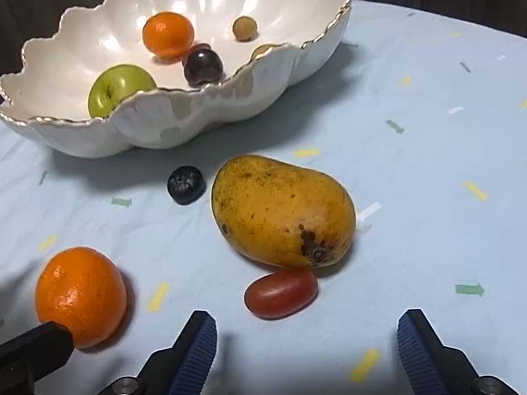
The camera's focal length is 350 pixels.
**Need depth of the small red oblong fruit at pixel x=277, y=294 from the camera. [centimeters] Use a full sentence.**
The range from the camera to the small red oblong fruit at pixel x=277, y=294 is 13.8 cm.

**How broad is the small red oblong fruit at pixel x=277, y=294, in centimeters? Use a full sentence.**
To fit around the small red oblong fruit at pixel x=277, y=294, the fingers should spread 1.8 cm.

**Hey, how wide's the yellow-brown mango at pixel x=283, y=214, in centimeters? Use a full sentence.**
The yellow-brown mango at pixel x=283, y=214 measures 4.2 cm across.

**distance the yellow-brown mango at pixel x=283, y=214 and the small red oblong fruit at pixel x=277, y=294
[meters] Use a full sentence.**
distance from the yellow-brown mango at pixel x=283, y=214 to the small red oblong fruit at pixel x=277, y=294 is roughly 0.032 m

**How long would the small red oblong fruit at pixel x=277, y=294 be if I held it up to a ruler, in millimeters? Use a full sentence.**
From one end to the other, the small red oblong fruit at pixel x=277, y=294 is roughly 31 mm.

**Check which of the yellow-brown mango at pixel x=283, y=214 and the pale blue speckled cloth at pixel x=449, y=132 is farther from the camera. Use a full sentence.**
From the camera's viewpoint, the farther of the yellow-brown mango at pixel x=283, y=214 and the pale blue speckled cloth at pixel x=449, y=132 is the pale blue speckled cloth.

